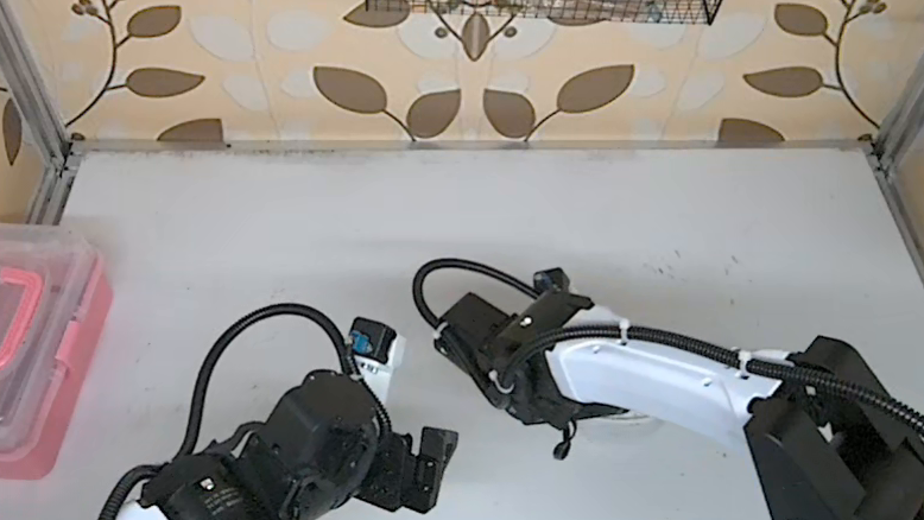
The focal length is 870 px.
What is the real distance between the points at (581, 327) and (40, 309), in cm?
57.7
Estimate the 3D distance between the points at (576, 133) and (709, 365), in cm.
71.2
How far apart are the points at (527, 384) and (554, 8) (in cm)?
40.1
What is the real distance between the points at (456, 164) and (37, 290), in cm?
56.7
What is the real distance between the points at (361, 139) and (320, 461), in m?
0.715
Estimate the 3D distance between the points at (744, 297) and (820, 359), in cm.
55.3
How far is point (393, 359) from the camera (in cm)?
71.7
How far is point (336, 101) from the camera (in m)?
1.214
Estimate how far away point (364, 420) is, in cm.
59.8
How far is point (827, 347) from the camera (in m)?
0.546
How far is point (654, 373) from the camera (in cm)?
59.9
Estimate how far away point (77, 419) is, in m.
0.974
